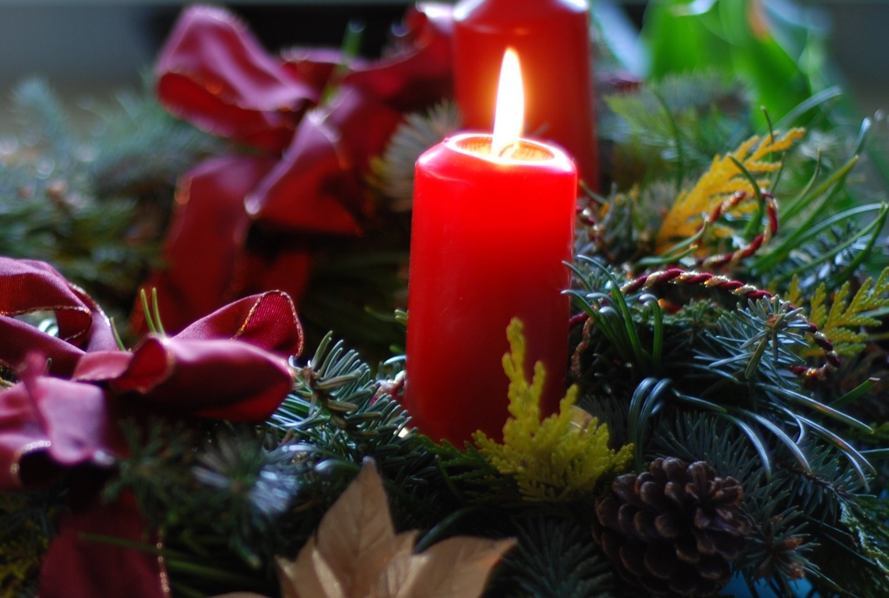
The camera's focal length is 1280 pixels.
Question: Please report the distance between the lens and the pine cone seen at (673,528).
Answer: 36.9 cm.

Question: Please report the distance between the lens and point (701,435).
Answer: 40.1 cm.

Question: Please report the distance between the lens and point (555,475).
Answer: 37.9 cm.

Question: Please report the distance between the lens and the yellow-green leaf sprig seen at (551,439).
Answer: 36.7 cm.

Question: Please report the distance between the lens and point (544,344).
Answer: 40.2 cm.

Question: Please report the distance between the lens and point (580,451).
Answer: 37.3 cm.

